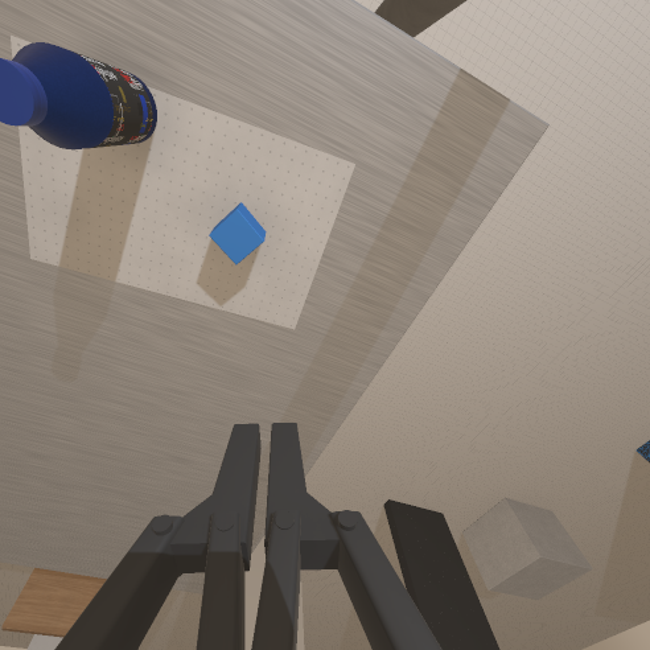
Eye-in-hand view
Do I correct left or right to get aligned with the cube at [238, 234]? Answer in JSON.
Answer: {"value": "left"}
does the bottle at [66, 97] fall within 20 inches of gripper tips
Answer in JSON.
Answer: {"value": true}
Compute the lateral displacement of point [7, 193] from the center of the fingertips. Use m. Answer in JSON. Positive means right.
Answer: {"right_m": -0.292}
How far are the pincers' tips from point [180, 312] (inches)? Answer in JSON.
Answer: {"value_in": 14.3}
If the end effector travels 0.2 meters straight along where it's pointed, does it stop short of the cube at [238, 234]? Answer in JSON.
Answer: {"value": true}
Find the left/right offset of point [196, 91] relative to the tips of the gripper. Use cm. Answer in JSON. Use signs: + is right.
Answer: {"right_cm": -7.8}
